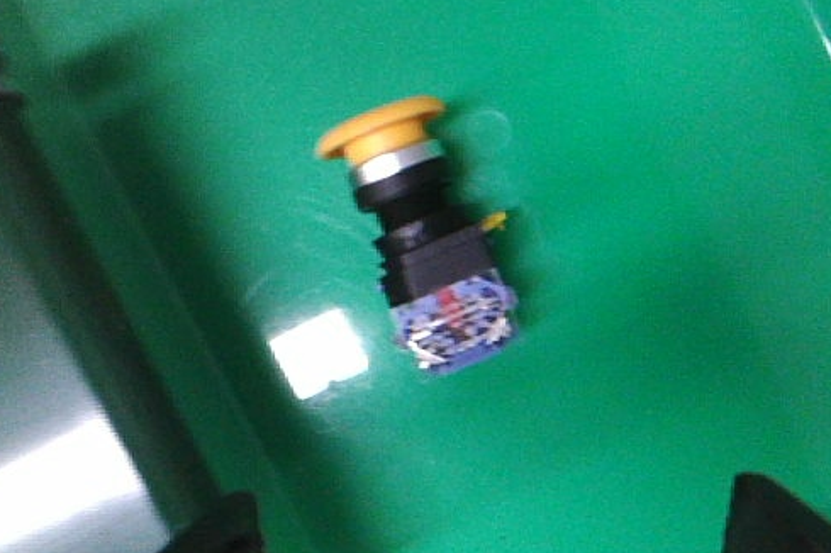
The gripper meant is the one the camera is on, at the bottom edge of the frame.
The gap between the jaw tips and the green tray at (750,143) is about 7.6 inches.
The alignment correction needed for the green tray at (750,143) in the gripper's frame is 3.2 inches to the right and 1.2 inches up.
